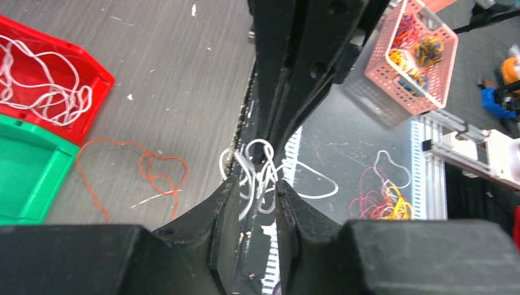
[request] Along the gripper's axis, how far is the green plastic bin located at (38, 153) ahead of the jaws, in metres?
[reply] Approximately 0.152 metres
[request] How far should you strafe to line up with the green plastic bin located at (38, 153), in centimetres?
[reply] Left 31.2 centimetres
